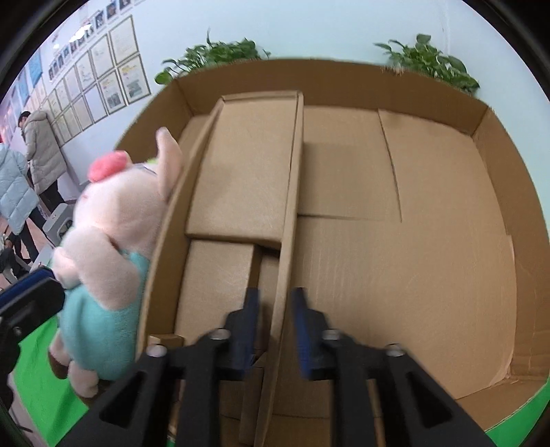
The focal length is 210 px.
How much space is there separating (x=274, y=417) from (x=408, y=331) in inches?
5.04

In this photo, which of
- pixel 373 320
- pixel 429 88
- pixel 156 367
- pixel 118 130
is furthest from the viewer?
pixel 118 130

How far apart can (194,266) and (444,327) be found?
21.7 centimetres

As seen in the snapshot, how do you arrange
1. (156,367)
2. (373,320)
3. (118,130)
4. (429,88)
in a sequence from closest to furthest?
(156,367)
(373,320)
(429,88)
(118,130)

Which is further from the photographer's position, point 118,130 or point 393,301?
point 118,130

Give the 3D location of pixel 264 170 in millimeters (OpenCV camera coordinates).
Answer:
(-9, -48, 147)

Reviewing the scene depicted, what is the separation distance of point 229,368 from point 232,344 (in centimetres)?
1.2

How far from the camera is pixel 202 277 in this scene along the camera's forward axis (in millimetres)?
141

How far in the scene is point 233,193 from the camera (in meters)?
0.145

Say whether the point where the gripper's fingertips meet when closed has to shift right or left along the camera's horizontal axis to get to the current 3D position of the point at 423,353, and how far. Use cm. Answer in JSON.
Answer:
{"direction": "right", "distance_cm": 12.2}

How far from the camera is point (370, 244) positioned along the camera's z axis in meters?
0.170

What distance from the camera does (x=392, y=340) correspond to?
0.133 meters

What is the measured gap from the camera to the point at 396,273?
0.156 meters

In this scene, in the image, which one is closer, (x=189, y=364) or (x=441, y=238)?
(x=189, y=364)

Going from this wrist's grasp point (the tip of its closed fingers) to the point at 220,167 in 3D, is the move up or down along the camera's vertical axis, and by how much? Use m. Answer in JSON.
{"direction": "up", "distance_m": 0.089}

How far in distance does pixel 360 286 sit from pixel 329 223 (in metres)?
0.061

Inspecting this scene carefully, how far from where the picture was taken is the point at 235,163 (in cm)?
15.3

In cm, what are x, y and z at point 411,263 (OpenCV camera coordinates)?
(11.8, 2.4, 15.7)

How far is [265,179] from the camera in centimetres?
14.4

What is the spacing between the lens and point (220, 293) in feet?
0.443

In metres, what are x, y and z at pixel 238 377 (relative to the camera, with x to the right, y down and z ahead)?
(-0.014, 0.053, 0.066)

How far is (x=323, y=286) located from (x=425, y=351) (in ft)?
0.366

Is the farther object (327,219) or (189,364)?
(327,219)

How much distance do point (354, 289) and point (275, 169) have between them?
0.111 m

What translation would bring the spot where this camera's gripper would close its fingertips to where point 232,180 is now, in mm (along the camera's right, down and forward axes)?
(-33, -77, 19)

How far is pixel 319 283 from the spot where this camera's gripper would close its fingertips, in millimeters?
47

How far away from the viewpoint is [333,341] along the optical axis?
0.241 feet
